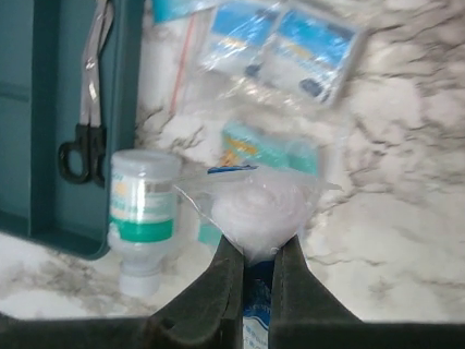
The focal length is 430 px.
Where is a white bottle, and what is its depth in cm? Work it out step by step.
Position in the image: (144, 197)
Edges: (110, 221), (175, 224)
Span in pixels = √((175 - 110)² + (224 - 221)²) = 65 px
Physical span ≈ 4.3 cm
Distance = focal length · physical span / span in pixels = 430 · 4.3 / 65 = 28.4 cm
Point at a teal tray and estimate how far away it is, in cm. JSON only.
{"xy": [21, 1], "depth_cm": 32.5}
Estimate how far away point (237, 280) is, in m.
0.099
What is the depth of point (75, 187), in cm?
34.2
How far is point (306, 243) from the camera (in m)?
0.291
